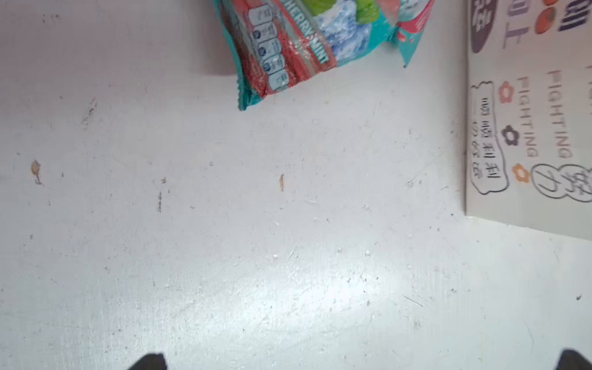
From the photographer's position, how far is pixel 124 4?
21.1cm

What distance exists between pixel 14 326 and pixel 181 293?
0.075 meters

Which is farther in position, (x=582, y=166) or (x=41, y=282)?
(x=41, y=282)

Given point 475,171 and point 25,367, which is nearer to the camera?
point 25,367

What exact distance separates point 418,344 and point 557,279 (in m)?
0.157

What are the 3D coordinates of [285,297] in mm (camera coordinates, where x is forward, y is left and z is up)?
(255, 4, -67)

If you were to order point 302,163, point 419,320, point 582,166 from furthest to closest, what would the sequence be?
point 419,320 > point 302,163 > point 582,166

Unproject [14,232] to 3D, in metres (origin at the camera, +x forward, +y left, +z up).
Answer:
(0.211, 0.133, -0.020)

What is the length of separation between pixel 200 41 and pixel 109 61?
0.151ft

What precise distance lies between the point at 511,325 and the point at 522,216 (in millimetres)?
135

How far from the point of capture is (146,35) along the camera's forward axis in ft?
0.705

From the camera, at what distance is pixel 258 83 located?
202 mm

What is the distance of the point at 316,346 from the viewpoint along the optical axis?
266 millimetres

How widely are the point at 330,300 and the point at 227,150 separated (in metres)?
0.116

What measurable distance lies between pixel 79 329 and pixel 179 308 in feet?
0.157

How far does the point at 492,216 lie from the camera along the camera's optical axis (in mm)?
261

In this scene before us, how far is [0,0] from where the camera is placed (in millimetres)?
197

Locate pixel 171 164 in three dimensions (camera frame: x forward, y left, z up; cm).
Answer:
(22.7, 6.7, 1.1)

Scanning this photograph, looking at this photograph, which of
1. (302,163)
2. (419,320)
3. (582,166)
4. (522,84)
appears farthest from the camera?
(419,320)

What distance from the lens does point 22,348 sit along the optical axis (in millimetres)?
218

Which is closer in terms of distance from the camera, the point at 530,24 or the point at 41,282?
the point at 530,24

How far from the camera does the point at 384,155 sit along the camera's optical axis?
0.265 m

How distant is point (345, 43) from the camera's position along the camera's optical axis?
20.4cm
